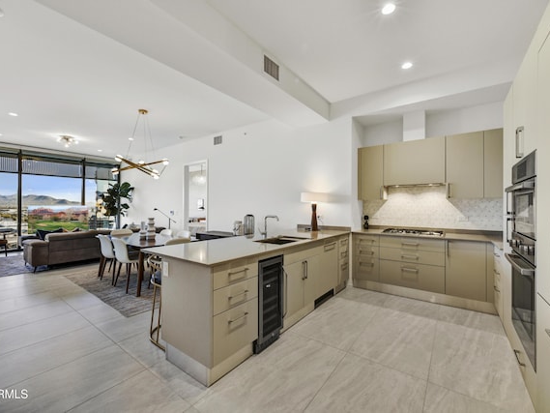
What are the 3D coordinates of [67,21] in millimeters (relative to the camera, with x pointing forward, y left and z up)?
(2295, 1941, 1719)

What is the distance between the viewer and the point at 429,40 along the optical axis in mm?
2663

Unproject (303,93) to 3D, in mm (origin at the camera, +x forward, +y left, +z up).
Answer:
(3556, -398, 1584)

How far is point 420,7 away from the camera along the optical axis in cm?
221

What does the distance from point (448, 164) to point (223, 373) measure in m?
3.71

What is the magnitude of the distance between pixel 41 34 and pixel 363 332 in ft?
14.6

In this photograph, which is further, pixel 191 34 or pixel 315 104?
pixel 315 104

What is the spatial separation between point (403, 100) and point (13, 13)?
442 centimetres

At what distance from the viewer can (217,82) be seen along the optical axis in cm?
285

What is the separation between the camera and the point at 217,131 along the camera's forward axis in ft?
19.2

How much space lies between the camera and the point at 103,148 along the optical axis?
7476 millimetres

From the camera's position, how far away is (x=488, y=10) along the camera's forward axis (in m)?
2.26

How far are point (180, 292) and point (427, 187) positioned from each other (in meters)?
3.85

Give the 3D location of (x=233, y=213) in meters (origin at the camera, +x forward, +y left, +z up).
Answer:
(5.67, 0.95, -0.15)

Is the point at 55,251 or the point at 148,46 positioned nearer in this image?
the point at 148,46

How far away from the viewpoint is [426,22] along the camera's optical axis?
241 centimetres

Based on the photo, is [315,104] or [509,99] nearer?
[509,99]

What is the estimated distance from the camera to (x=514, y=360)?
2.20 meters

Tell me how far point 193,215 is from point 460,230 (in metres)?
8.70

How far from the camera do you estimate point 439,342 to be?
2479 millimetres

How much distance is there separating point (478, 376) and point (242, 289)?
195 cm

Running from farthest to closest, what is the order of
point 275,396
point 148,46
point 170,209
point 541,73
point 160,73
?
point 170,209 → point 160,73 → point 148,46 → point 275,396 → point 541,73

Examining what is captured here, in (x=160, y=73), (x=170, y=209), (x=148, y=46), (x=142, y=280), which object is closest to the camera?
(x=148, y=46)
